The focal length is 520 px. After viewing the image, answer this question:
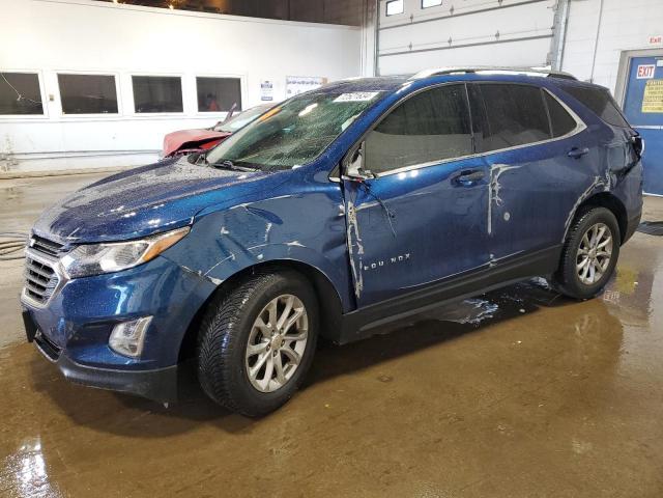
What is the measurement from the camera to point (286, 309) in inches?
103

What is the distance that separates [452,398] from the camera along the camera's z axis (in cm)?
283

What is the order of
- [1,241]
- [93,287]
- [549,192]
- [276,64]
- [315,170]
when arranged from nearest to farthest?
[93,287] → [315,170] → [549,192] → [1,241] → [276,64]

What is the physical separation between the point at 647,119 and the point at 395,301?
25.4 ft

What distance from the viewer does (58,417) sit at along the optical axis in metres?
2.67

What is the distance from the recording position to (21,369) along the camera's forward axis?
3.16m

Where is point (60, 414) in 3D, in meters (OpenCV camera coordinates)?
(-1.40, 0.86, 2.70)

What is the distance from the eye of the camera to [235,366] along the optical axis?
7.95ft

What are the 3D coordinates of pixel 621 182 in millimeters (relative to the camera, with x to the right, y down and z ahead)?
(2240, -517, 4027)

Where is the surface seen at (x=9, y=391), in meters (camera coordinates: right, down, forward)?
(-1.80, 0.80, 2.92)

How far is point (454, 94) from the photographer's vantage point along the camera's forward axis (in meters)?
3.21

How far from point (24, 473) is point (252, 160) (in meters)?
1.89

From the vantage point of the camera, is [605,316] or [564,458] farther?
[605,316]

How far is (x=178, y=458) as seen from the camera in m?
2.37

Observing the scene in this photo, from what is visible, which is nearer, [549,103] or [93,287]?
[93,287]

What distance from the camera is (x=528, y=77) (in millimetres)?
3641

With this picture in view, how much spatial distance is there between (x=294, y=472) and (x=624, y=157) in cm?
344

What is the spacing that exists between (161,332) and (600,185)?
3.28 metres

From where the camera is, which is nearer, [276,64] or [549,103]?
[549,103]

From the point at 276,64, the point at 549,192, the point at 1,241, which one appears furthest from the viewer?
the point at 276,64

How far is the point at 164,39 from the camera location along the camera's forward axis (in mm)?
12391

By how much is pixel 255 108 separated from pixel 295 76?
19.2 feet

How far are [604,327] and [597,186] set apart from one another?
1.03m
